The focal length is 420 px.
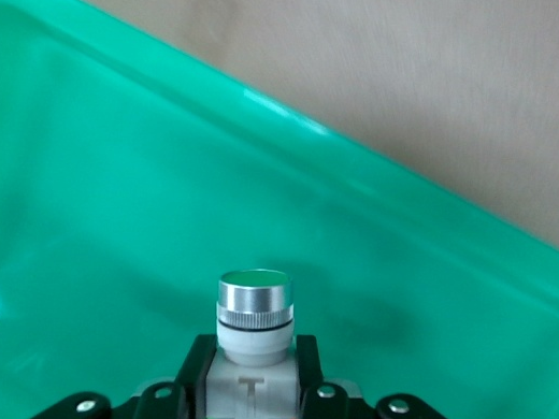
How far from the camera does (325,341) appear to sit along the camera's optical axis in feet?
0.68

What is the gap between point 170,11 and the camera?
191 mm

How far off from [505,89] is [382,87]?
0.163ft

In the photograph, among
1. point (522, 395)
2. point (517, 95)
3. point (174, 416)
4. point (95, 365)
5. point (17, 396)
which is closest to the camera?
point (174, 416)

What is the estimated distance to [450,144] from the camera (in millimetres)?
178

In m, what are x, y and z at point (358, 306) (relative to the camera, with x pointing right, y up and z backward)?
(0.038, -0.046, -0.200)

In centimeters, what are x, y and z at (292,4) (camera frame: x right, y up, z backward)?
(0.6, 8.9, -17.9)

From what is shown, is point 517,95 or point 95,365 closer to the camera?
point 517,95

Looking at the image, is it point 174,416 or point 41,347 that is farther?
point 41,347

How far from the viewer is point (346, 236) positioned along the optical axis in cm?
19.3

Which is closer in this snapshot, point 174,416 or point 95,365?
point 174,416

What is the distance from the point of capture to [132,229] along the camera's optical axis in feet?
0.72

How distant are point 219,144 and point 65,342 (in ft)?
0.52

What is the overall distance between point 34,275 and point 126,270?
6.3 centimetres

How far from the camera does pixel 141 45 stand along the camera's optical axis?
168mm

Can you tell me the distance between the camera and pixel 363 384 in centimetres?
21.0

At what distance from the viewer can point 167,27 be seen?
7.63 inches

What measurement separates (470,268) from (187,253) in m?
0.14

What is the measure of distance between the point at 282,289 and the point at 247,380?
0.03 meters

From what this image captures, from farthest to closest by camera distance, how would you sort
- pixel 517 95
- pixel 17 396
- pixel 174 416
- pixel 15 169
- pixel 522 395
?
pixel 17 396, pixel 15 169, pixel 522 395, pixel 517 95, pixel 174 416

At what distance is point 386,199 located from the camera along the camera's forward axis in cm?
16.3

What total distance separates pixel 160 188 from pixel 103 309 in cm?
8.3

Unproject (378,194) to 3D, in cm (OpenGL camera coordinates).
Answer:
(3.9, 0.6, -16.3)
